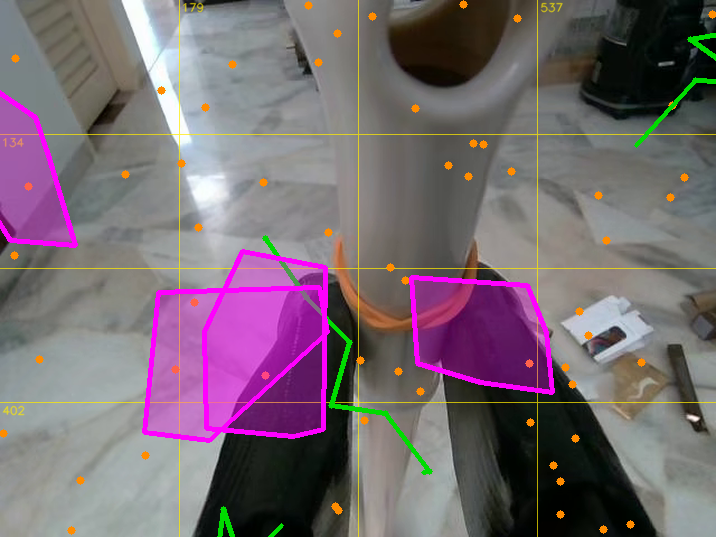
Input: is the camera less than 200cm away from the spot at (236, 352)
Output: Yes.
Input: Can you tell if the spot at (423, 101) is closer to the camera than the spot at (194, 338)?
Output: Yes.
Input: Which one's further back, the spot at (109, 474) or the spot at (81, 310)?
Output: The spot at (81, 310).
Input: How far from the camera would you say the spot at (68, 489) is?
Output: About 83.0cm.
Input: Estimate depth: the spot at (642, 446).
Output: About 81.2cm.
